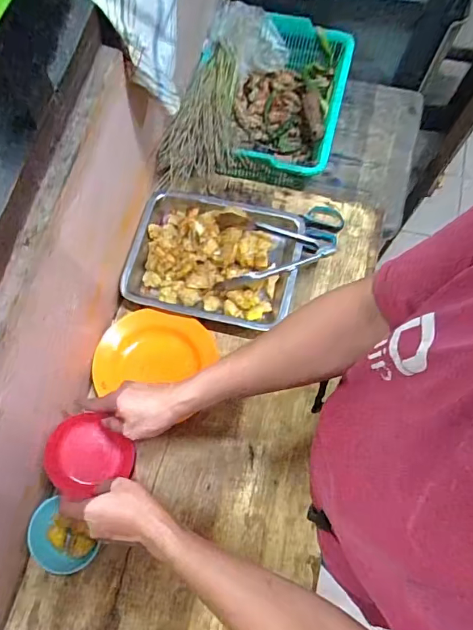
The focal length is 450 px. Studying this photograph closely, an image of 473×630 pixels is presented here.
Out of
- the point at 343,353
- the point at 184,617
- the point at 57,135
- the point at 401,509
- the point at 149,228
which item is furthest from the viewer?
the point at 149,228

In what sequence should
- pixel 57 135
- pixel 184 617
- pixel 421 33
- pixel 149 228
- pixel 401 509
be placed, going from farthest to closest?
pixel 421 33 > pixel 149 228 > pixel 184 617 > pixel 57 135 > pixel 401 509

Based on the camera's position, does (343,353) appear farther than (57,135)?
No

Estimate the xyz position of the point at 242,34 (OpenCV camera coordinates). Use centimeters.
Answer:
(0.2, -59.2, 106.8)

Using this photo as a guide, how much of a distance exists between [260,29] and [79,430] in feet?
3.159

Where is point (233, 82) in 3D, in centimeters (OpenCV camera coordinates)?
(-1.5, -49.1, 105.4)

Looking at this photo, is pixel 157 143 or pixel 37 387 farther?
pixel 157 143

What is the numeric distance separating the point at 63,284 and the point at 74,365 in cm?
13.1

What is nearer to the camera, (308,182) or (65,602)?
(65,602)

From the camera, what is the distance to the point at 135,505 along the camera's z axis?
1.559ft

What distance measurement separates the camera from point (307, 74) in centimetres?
117.9

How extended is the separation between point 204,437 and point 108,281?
0.335 metres

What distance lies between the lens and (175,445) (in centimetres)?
71.5

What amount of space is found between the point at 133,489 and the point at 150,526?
4.9 cm

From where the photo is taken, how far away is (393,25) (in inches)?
45.65

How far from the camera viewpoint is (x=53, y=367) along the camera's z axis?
58.8 cm

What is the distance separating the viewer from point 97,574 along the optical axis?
0.624 m

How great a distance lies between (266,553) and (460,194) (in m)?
1.725

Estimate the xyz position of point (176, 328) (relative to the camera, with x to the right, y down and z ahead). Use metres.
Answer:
(-0.110, 0.028, 0.795)

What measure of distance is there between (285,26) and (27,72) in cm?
82.0

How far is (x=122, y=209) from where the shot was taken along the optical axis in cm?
86.4

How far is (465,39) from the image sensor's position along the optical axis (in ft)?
6.490

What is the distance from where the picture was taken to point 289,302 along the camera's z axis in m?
0.798
